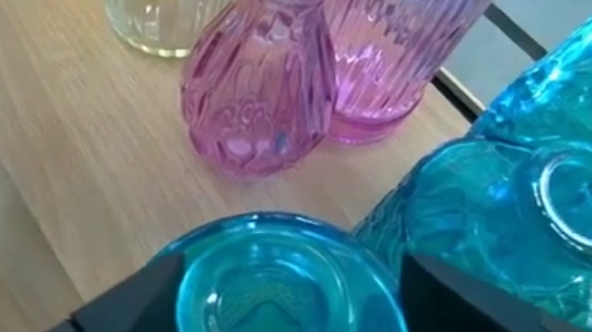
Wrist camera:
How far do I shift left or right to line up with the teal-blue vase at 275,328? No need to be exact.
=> left 4 mm
